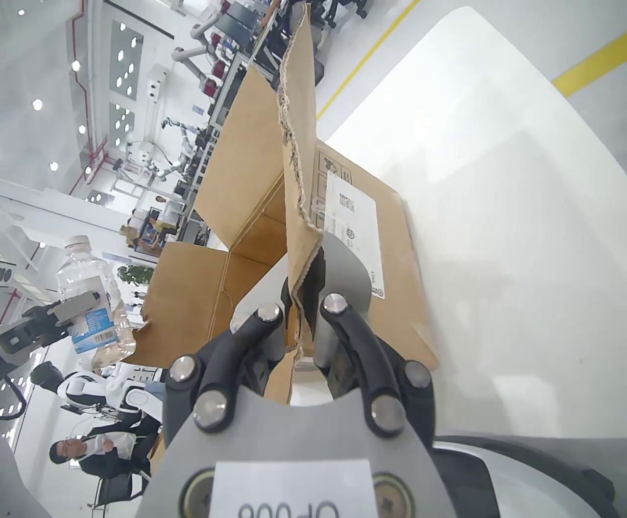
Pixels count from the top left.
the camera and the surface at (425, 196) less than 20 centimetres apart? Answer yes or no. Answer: No
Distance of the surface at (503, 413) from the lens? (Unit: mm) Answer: 174 millimetres
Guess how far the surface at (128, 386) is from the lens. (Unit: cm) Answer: 173.4 centimetres
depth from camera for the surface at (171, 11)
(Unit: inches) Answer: 132.3 inches
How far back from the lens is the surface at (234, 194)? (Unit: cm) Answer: 39.8 centimetres
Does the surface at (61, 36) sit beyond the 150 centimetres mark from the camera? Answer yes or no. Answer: Yes
